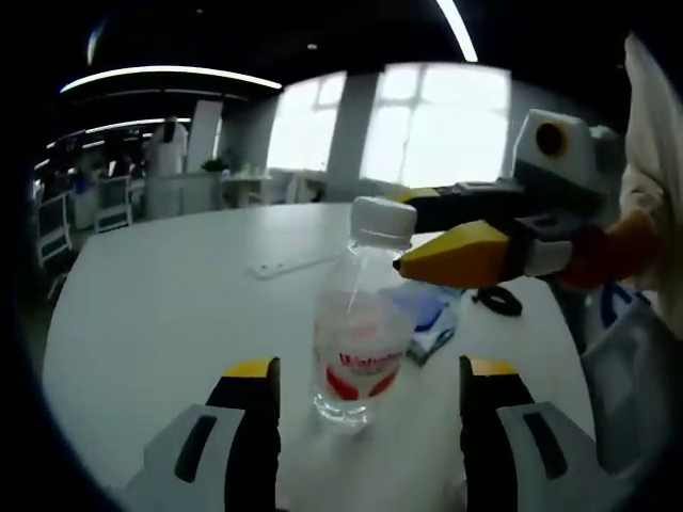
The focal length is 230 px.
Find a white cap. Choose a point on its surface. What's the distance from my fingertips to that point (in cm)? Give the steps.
Where the fingertips would meet: at (359, 351), depth ≈ 12.4 cm
White cap: at (382, 221), depth ≈ 9.4 cm
Forward = object depth − fingertip depth = 9.4 − 12.4 = -3.0 cm
Right of the fingertips ≈ 1.0 cm
Down from the fingertips ≈ -6.8 cm
Distance = √(forward² + right² + down²) = √((-3.0)² + 1.0² + (-6.8)²) = 7.5 cm
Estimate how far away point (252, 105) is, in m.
3.852
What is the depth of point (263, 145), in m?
3.860
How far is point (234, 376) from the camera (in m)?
0.078
